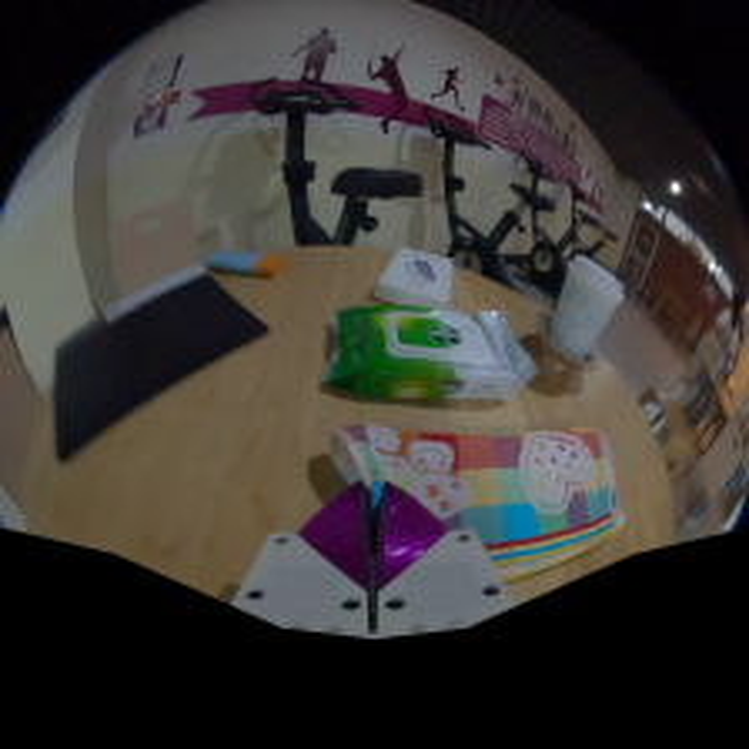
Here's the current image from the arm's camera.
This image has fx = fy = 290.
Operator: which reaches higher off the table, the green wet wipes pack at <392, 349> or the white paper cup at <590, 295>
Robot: The white paper cup
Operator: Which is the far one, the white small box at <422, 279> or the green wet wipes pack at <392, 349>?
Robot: The white small box
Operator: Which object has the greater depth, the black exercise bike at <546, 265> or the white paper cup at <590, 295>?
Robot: The black exercise bike
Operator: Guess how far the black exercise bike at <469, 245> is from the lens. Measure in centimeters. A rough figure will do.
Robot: Roughly 168 centimetres
